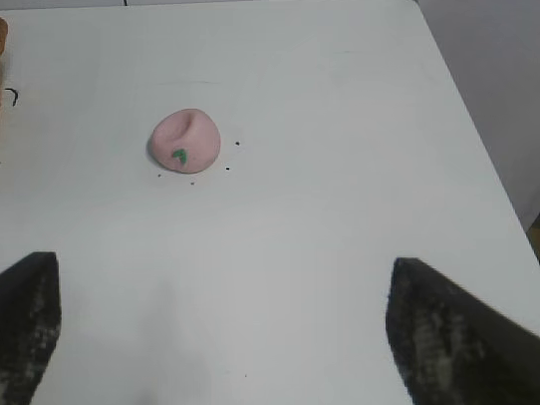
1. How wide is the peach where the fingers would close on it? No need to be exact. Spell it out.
sixty-four millimetres
